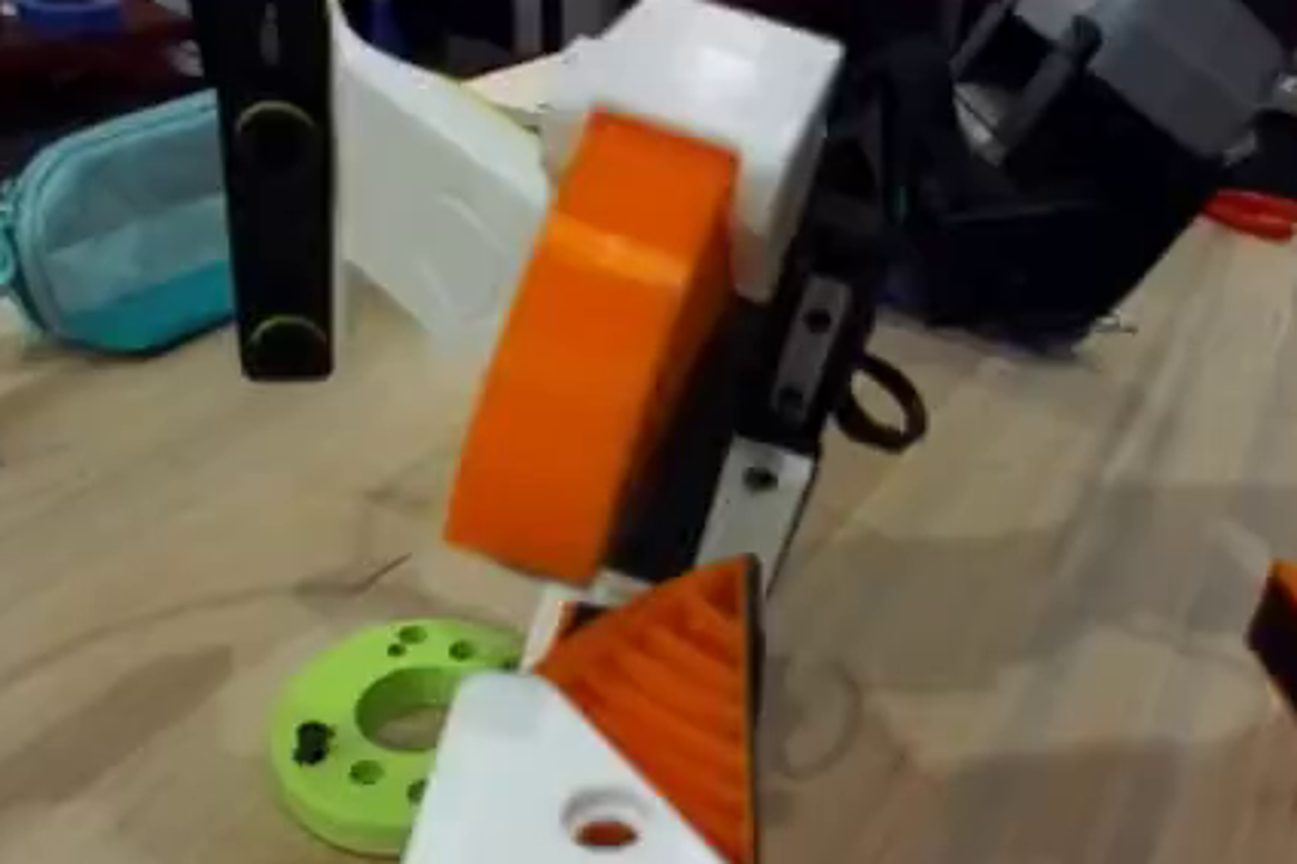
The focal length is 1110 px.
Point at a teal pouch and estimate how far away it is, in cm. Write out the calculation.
Location: (105, 245)
Endpoints: (95, 126), (115, 351)
Apparent size = sqrt((115 - 95)**2 + (351 - 126)**2) = 226 px
Actual size ~ 10.6 cm
Distance from the camera = focal length * actual size / apparent size = 1110 * 10.6 / 226 = 52.1 cm
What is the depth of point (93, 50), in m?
1.339
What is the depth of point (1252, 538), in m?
0.508
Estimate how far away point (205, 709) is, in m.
0.373
